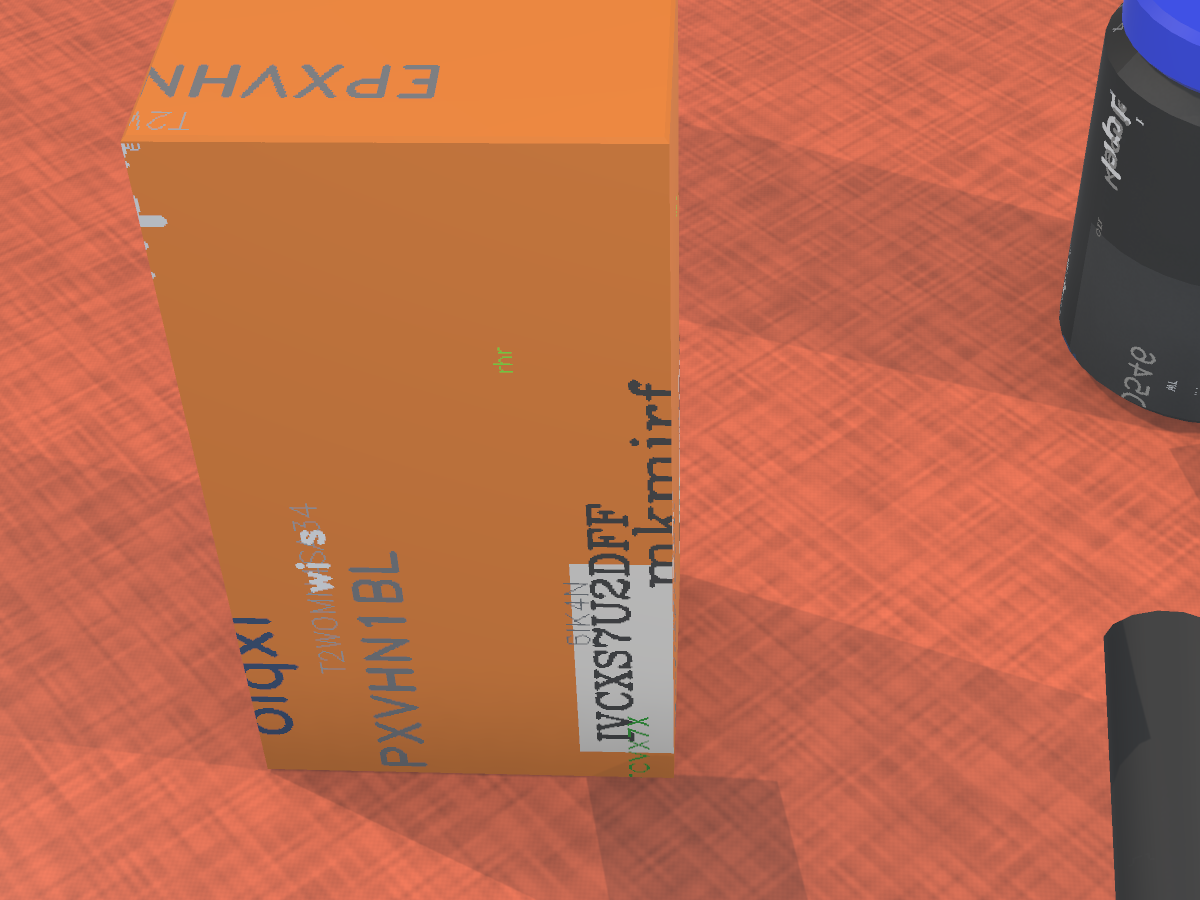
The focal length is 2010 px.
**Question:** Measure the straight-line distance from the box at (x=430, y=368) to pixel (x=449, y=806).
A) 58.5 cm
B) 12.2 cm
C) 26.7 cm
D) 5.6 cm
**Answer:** B

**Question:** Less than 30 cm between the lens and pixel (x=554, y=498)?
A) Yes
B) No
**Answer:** B

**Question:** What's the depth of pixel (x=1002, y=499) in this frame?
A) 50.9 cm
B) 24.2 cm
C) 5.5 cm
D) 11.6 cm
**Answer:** A

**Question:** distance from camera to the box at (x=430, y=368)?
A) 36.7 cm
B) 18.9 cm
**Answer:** A

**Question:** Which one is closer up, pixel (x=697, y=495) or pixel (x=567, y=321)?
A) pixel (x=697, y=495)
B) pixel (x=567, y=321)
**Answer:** B

